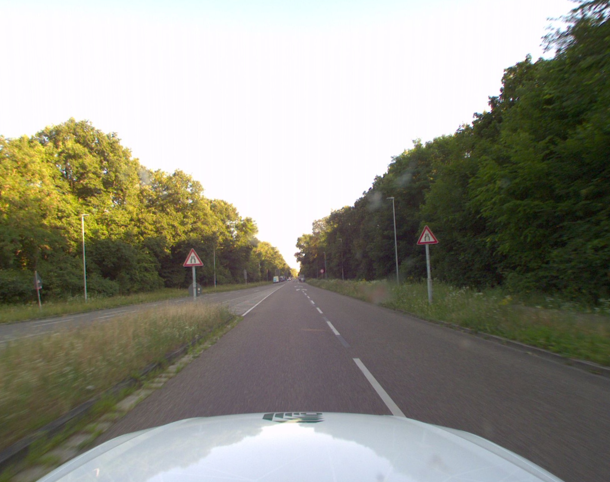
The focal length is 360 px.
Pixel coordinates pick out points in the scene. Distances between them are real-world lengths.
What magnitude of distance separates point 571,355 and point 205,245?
53241 millimetres

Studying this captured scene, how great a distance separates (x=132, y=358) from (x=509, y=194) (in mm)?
16569

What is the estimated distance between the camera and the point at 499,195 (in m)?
15.1

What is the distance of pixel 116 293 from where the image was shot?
41597 mm

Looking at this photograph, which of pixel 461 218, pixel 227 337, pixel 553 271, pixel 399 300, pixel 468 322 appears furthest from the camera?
pixel 461 218

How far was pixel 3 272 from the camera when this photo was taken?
26985mm

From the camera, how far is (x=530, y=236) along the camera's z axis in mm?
14615

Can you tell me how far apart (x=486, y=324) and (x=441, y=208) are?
577 inches

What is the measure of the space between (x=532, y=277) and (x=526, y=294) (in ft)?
2.64

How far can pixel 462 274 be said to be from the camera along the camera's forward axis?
22.4 metres

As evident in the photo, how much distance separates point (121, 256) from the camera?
39.3 m

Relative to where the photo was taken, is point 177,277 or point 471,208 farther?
point 177,277

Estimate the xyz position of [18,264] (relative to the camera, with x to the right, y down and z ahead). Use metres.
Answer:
(-27.09, 2.22, 32.99)

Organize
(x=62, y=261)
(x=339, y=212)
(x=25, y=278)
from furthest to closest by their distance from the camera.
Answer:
(x=339, y=212) > (x=62, y=261) > (x=25, y=278)

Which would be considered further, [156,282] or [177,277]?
[177,277]

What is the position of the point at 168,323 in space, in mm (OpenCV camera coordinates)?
(-3047, 1807, 7801)

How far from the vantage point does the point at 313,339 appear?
889 cm

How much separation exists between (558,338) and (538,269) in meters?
10.3

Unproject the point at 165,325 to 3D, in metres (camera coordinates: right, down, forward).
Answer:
(-3.26, 1.93, 8.17)

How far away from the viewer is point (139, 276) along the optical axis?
44.8 meters

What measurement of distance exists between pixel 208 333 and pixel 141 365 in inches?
158

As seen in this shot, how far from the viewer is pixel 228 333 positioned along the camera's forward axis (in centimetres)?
1010

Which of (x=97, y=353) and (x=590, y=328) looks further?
(x=590, y=328)
